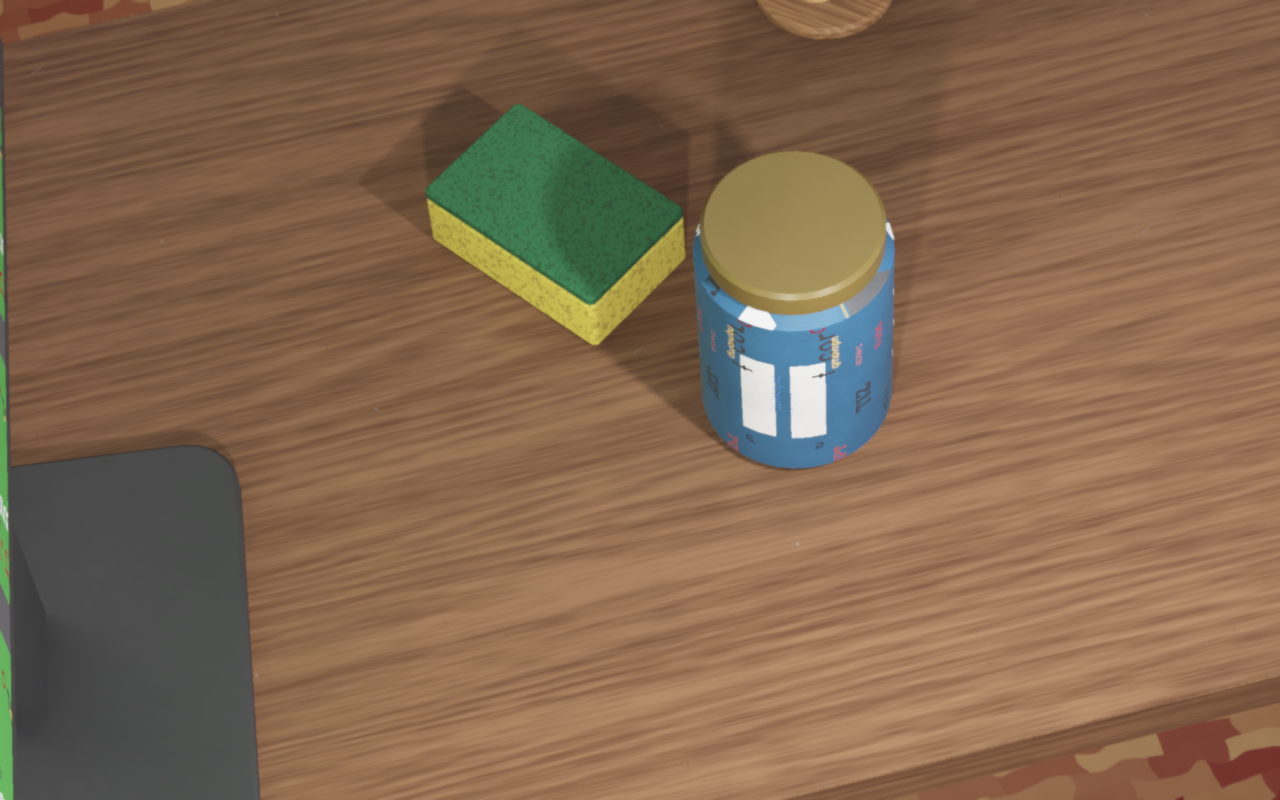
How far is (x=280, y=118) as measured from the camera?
173.9cm

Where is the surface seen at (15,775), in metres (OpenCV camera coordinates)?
(-0.247, 0.149, 1.382)

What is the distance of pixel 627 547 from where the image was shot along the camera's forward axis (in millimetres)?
1589

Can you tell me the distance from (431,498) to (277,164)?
214mm

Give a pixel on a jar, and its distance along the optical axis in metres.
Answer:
(795, 308), 1.502 metres

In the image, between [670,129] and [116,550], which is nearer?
[116,550]

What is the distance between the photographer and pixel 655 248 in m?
1.64

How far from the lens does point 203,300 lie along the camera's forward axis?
1678 mm

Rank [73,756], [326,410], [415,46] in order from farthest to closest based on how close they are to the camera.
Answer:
1. [415,46]
2. [326,410]
3. [73,756]

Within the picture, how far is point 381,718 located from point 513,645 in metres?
0.07

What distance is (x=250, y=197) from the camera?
171.2 centimetres

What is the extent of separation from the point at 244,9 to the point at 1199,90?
48.3 cm

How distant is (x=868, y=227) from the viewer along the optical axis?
1514 mm

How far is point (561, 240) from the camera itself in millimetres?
1639

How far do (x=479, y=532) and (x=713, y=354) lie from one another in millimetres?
139

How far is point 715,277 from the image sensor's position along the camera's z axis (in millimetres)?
1515

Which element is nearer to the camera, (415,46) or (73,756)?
(73,756)

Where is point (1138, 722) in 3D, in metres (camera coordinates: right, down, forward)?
(0.220, 0.142, 1.540)
